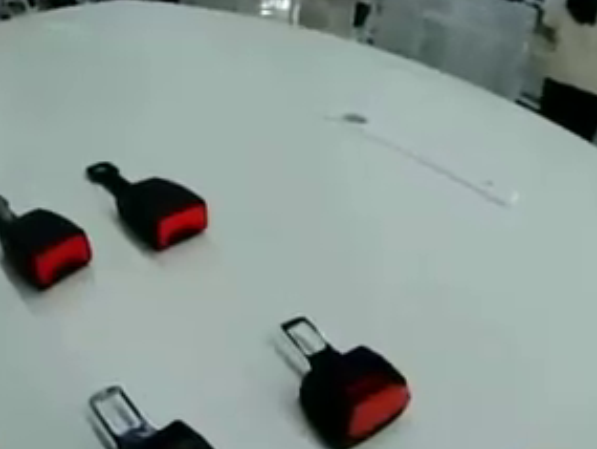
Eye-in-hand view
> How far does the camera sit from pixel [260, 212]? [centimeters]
The distance from the camera to pixel [260, 212] is 39 centimeters.
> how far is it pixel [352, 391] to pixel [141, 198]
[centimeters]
The segment joining pixel [352, 391] and pixel [141, 198] has a length of 22 centimeters.
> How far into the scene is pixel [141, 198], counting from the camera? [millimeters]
Pixel [141, 198] appears at a camera distance of 333 millimeters.
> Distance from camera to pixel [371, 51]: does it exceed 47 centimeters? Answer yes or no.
Yes.
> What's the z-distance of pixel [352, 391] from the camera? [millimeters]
Pixel [352, 391] is at a depth of 214 millimeters.
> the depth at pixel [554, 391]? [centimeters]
In camera coordinates, pixel [554, 391] has a depth of 27 centimeters.
